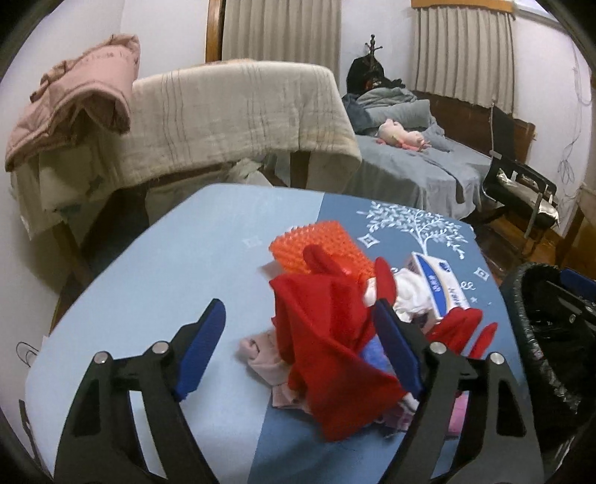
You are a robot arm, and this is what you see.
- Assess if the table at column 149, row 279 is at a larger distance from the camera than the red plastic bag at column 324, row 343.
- Yes
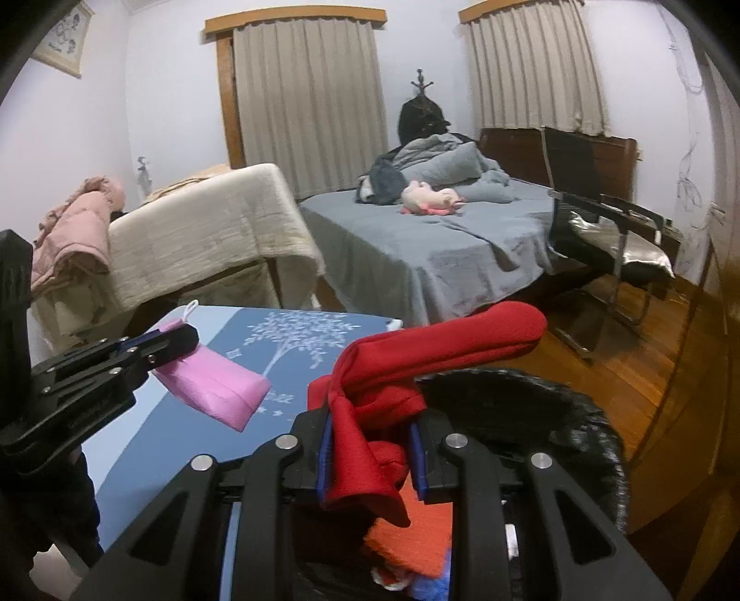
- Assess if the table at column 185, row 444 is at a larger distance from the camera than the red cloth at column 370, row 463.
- Yes
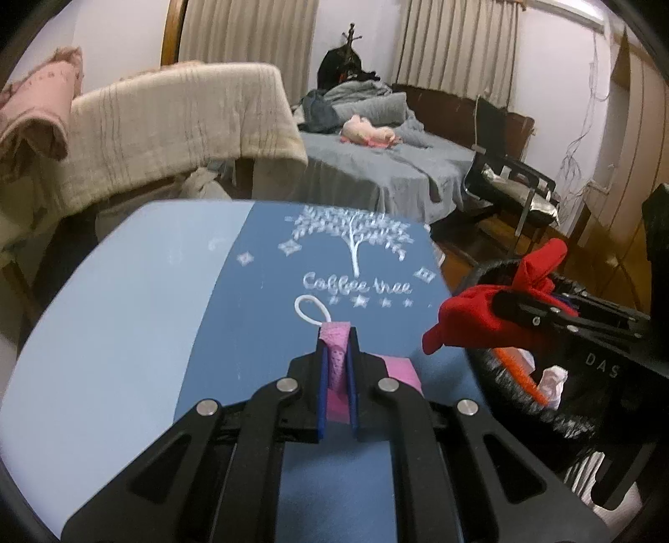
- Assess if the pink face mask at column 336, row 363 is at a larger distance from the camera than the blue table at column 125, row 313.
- No
